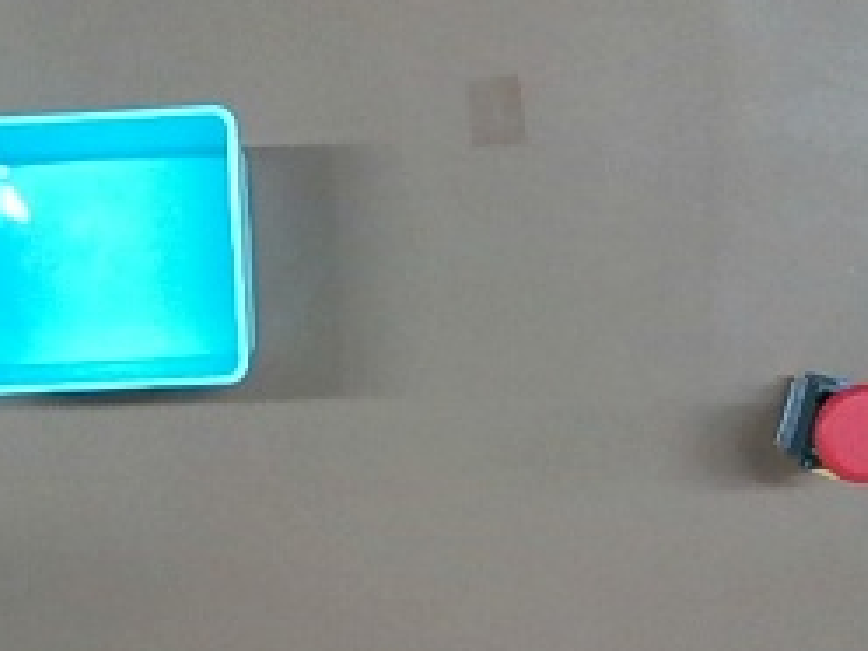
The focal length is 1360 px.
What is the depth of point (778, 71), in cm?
59.3
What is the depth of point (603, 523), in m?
0.605
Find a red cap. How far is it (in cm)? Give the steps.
Location: (866, 428)
Edges: (862, 386), (862, 481)
Apparent span = 481 - 386 = 95 px
Real span ≈ 3.7 cm
Depth = focal length × real span / apparent span = 1360 × 3.7 / 95 = 53.0 cm
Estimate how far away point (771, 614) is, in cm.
60.7
